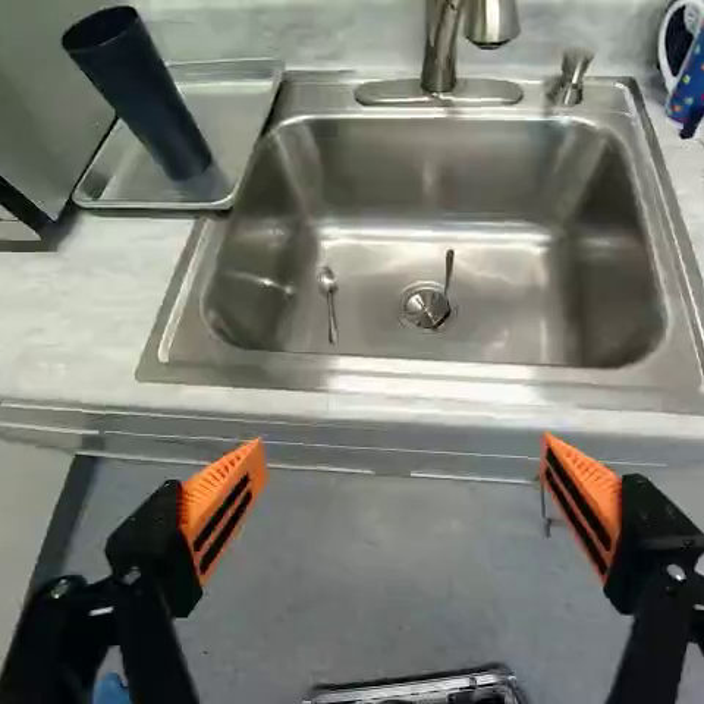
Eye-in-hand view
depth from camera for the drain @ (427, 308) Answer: 25.3 in
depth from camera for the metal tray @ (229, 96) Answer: 22.6 in
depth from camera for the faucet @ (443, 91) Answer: 20.8 in
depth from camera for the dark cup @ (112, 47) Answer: 13.9 in
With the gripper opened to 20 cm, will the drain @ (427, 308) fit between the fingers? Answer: yes
